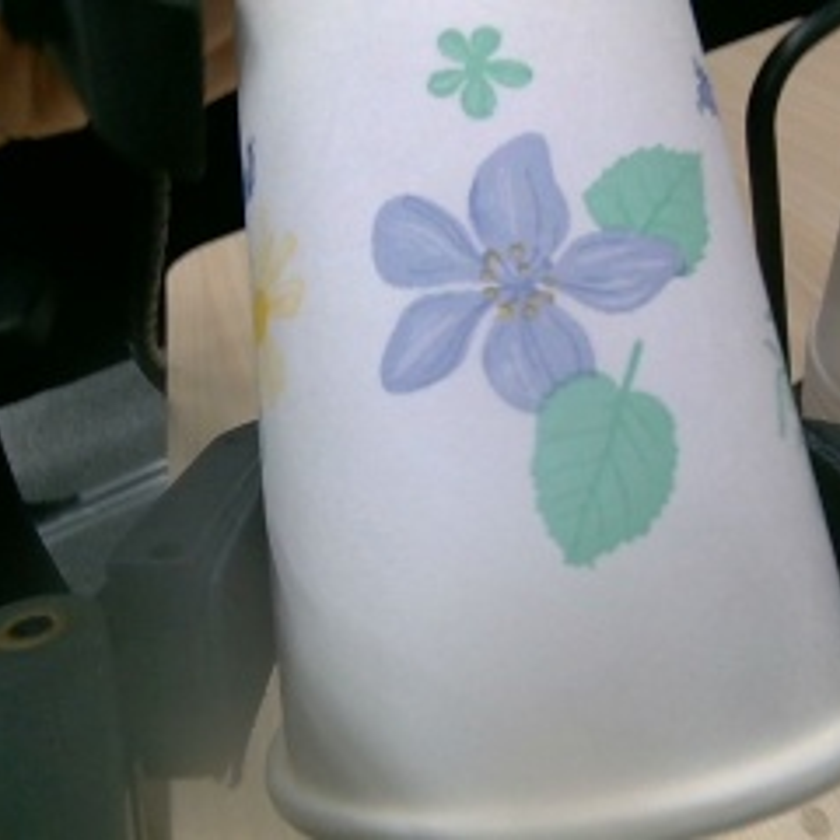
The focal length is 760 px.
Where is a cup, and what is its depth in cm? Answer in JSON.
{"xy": [526, 435], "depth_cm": 5.3}
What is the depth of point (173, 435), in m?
0.33
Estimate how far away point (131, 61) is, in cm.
7.1
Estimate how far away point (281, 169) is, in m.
0.06
